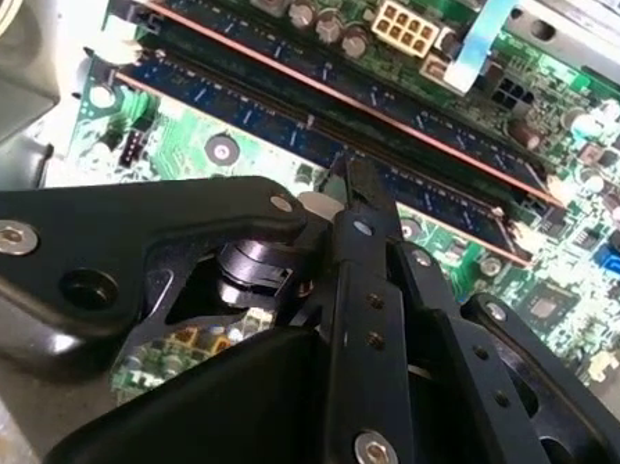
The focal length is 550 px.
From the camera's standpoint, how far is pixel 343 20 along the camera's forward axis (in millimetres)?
167

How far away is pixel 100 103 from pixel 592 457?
0.572 feet

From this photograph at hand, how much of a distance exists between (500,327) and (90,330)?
3.13 inches

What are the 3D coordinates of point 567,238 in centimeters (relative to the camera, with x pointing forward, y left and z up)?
(21.0, -10.1, -0.3)

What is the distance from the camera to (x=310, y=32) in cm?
16.4

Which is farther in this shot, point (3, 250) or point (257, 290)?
point (257, 290)

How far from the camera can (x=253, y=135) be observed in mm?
161

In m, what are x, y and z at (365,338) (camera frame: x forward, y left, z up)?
(0.082, -0.008, -0.016)

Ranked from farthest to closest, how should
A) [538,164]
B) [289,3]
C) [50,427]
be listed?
[538,164] → [289,3] → [50,427]

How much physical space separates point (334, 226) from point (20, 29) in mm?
141

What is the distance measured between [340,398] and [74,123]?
0.561 ft

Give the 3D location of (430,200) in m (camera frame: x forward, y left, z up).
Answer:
(0.178, -0.040, 0.010)

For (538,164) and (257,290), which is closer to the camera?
(257,290)

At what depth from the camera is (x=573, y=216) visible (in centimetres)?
20.5

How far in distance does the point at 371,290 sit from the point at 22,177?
15.5 cm

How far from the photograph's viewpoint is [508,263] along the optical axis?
217mm

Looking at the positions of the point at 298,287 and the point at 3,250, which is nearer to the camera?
the point at 3,250

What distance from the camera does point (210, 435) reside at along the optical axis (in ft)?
0.213

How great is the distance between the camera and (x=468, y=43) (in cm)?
15.6

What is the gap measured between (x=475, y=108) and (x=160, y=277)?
132mm

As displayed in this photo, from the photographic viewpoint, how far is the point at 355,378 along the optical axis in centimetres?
7.3

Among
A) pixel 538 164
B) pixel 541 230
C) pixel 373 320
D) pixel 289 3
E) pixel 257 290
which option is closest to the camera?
pixel 373 320

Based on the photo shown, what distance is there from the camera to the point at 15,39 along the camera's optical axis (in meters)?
0.189
